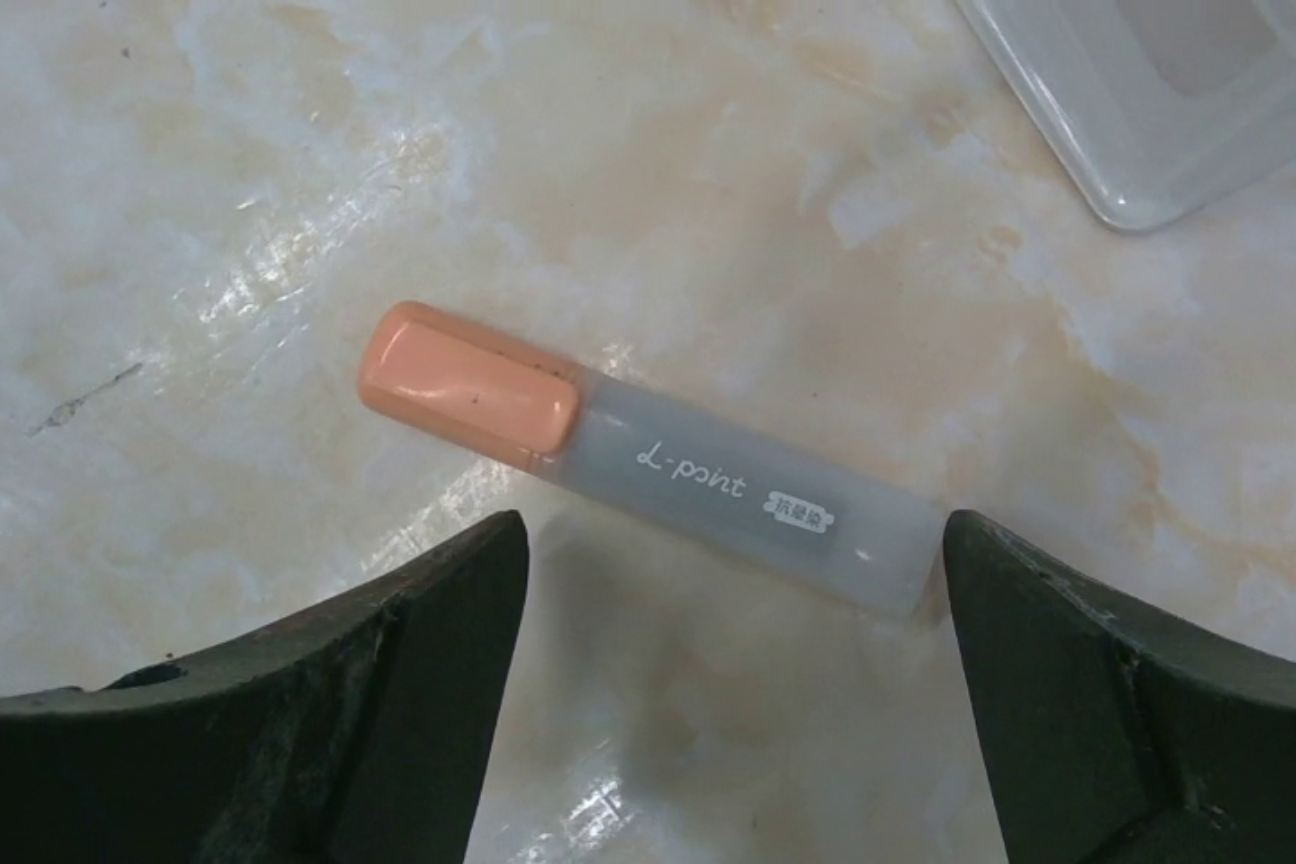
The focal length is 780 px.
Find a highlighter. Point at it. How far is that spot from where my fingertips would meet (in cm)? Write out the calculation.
Where the fingertips would meet: at (733, 545), depth ≈ 14.9 cm
Highlighter: at (544, 414), depth ≈ 14.9 cm
Ahead = object depth − fingertip depth = 14.9 − 14.9 = 0.0 cm
Right of the fingertips ≈ -3.6 cm
Down from the fingertips ≈ -2.5 cm
Distance = √(ahead² + right² + down²) = √(0.0² + (-3.6)² + (-2.5)²) = 4.4 cm
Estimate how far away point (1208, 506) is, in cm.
15.9
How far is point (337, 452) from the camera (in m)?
0.162
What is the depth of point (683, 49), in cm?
17.1
